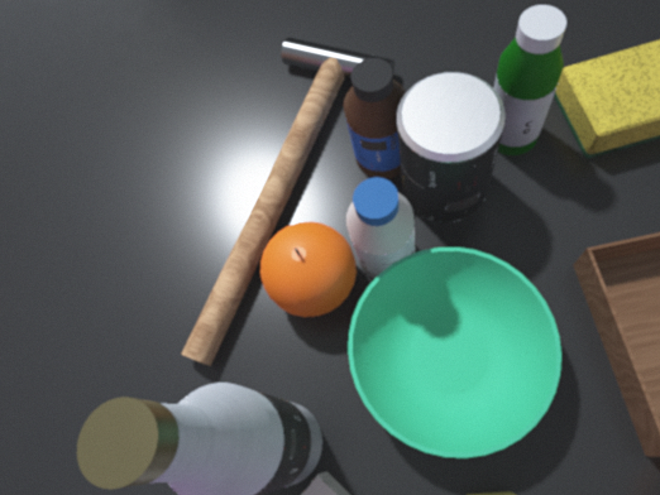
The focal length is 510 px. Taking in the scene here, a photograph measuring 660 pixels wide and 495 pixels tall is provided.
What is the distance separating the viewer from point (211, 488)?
240 mm

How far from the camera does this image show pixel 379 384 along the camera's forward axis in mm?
379

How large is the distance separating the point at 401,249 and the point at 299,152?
0.490ft

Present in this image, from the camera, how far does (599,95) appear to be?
0.413 meters

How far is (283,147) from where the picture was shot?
465 millimetres

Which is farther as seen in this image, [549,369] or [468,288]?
[468,288]

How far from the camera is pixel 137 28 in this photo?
1.913 ft

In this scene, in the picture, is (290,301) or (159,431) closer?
(159,431)

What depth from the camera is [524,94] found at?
37.1 cm

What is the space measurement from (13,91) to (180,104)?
7.99 inches

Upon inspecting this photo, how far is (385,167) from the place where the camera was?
1.453 feet

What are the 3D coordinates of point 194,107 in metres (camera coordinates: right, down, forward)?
(-0.139, -0.143, 0.529)

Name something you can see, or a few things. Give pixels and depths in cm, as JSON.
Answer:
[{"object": "sponge", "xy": [641, 95], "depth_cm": 40.7}, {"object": "bottle", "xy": [201, 445], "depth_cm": 21.7}, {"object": "bowl", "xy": [454, 352], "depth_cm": 39.5}]

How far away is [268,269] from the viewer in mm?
384

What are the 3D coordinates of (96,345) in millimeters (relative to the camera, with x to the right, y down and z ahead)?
(-201, 84, 453)

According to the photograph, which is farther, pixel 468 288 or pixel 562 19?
pixel 468 288

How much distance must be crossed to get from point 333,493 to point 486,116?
272mm

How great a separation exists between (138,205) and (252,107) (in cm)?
14.6
